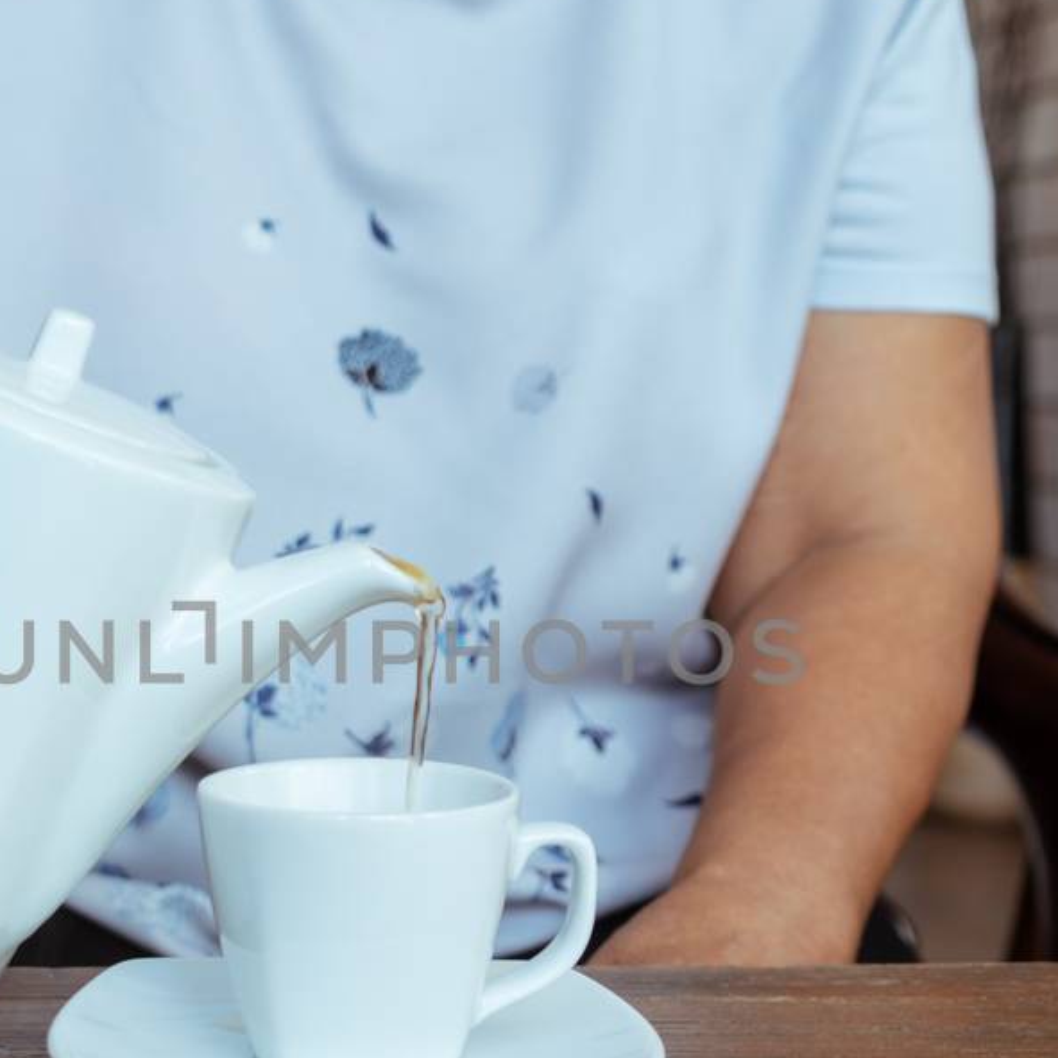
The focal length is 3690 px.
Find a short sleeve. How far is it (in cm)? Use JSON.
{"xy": [915, 156], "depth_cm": 144.1}
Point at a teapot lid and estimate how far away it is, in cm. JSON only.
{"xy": [54, 394], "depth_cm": 84.1}
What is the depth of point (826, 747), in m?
1.326
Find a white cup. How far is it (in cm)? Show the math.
Position in the image: (375, 915)
Edge pixels: (213, 895), (589, 938)
Apparent size = √((589 − 213)² + (938 − 895)²) = 378 px
Actual size ≈ 8.9 cm
Depth = focal length × actual size ÷ apparent size = 3690 × 8.9 ÷ 378 = 86.9 cm
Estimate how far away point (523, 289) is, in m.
1.381
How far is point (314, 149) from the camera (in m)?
1.367
